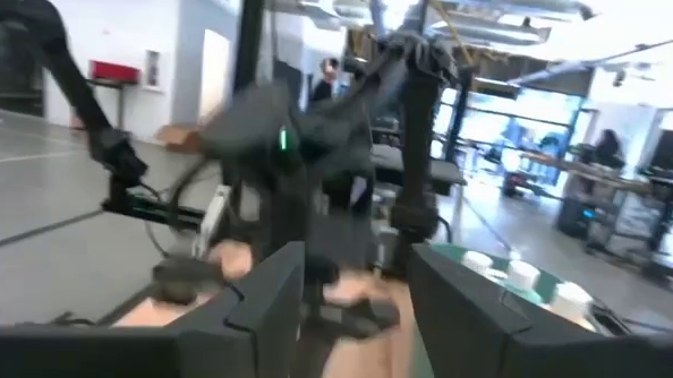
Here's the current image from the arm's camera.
Of pixel (218,17) and pixel (580,277), the lower depth value goes to pixel (580,277).
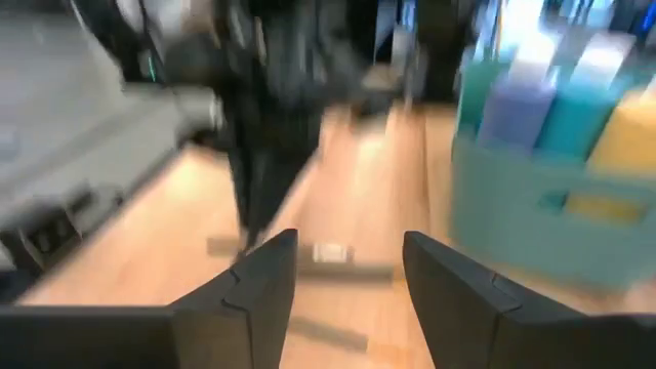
Of pixel (567,253) and pixel (284,217), the lower depth value goes to pixel (567,253).
